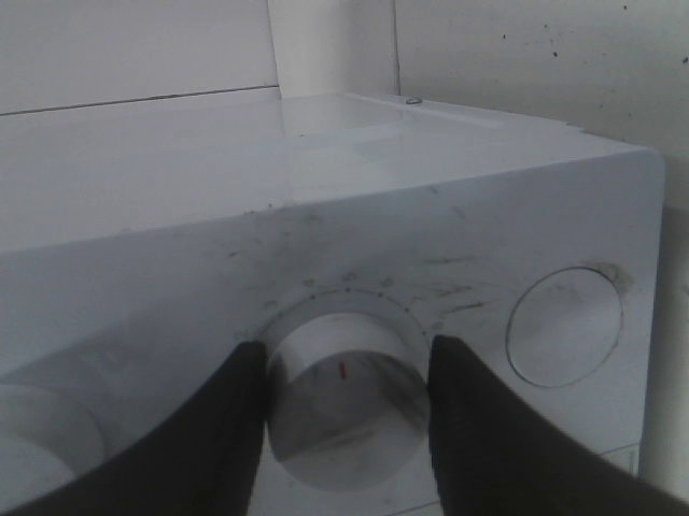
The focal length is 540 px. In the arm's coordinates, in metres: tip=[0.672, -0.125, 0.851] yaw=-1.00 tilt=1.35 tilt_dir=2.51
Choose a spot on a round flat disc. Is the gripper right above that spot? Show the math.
Round flat disc: at (565, 329)
Where the gripper would land: (345, 376)
Error right in the picture ≈ -0.008 m (measured parallel to the ground, though from here the point appears right of the landing spot)
Error up in the picture ≈ -0.011 m (measured parallel to the ground, though from here the point appears above the landing spot)
Picture right, in the arm's axes = (cos(yaw), sin(yaw)) = (cos(-1.00), sin(-1.00)) = (0.540, -0.841)
Picture up, in the arm's axes = (-sin(yaw), cos(yaw)) = (0.841, 0.540)
Move = error right · picture right + error up · picture up = -0.008 · (0.540, -0.841) + (-0.011) · (0.841, 0.540) = (-0.014, 0.001) m
Goal = tip + move = (0.672, -0.125) + (-0.014, 0.001) = (0.658, -0.124) m
Distance to move = √((-0.014)² + 0.001²) = 0.014 m
Lined up (within 0.02 m)? 0.014 < 0.02, so yes
